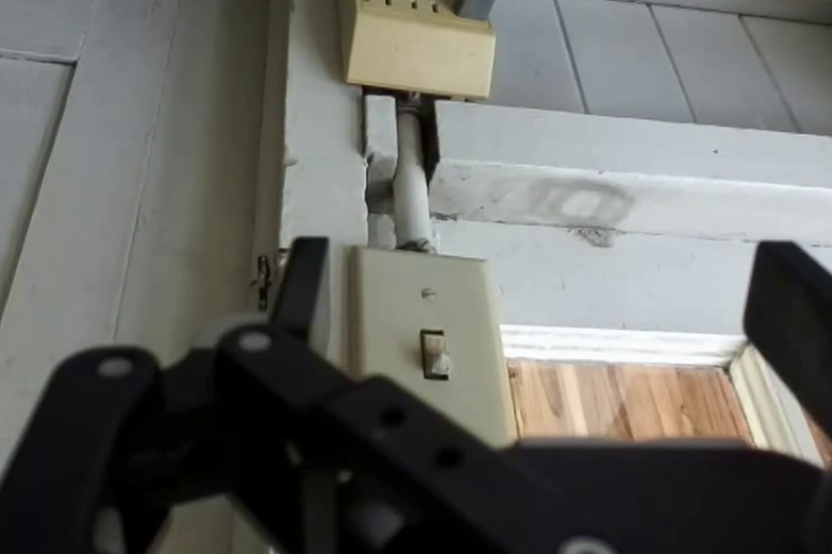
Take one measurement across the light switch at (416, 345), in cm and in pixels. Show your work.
Real size ≈ 6.9 cm
Endpoints: (348, 345), (502, 346)
Size in the image = √((502 - 348)² + (346 - 345)²) = 154 px
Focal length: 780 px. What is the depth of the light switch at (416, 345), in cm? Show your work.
Depth = focal length × real size / size in the image = 780 × 6.9 / 154 = 34.9 cm
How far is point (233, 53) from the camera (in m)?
0.529
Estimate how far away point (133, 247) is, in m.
0.417
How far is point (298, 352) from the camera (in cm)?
11.3
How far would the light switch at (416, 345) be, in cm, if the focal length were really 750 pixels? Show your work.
Depth = focal length × real size / size in the image = 750 × 6.9 / 154 = 33.6 cm
